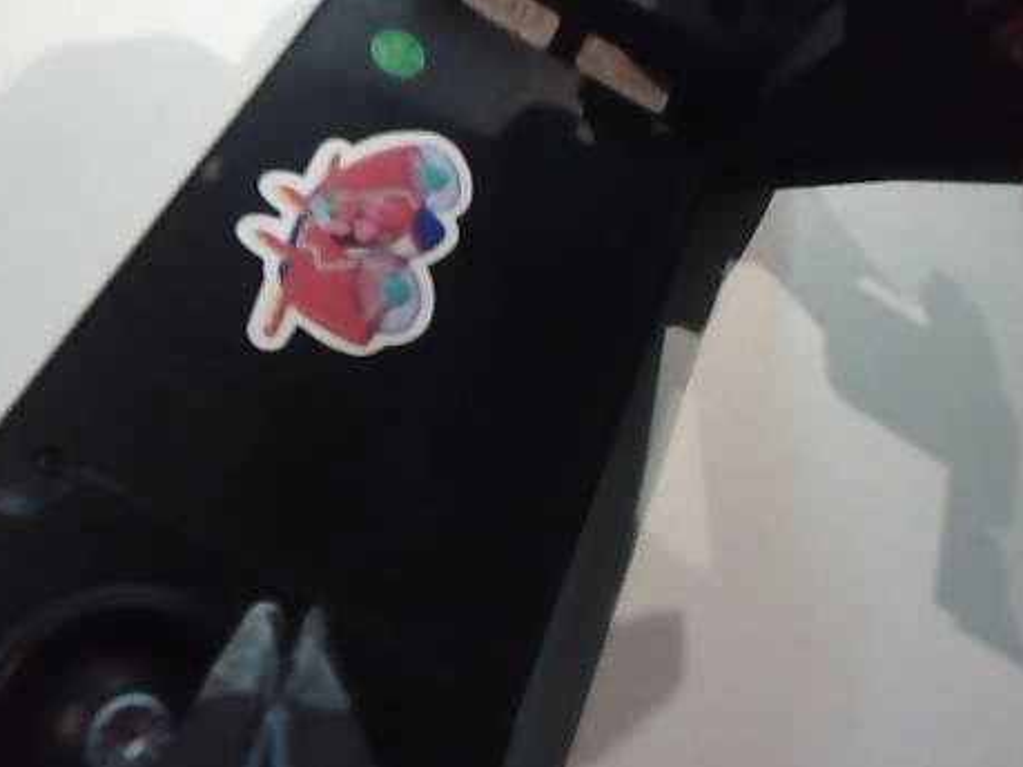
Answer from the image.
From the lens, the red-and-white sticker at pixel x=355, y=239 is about 6.4 inches away.
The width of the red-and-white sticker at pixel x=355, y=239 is 1.4 inches.
